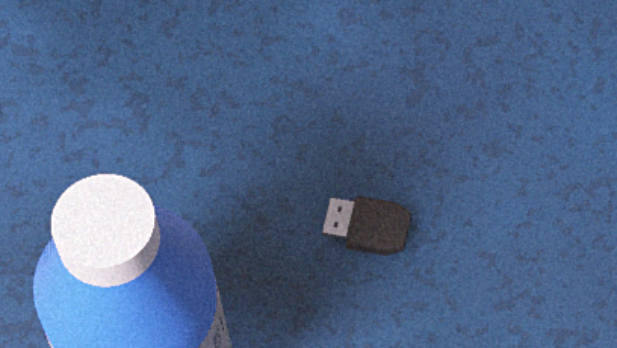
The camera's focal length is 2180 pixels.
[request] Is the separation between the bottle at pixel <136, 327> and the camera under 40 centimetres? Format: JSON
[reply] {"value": false}
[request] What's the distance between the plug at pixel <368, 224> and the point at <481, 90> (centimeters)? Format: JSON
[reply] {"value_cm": 7.2}
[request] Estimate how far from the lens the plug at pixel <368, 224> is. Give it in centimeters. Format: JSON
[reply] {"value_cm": 77.3}
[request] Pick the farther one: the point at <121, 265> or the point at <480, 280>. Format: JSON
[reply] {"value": "point at <480, 280>"}
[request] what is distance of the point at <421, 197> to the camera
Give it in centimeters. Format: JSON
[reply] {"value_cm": 78.5}
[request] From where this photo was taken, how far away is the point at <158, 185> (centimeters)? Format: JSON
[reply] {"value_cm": 79.4}
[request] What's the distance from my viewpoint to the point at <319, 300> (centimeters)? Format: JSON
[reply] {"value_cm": 76.9}
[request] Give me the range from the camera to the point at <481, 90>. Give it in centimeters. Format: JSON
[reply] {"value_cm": 80.4}
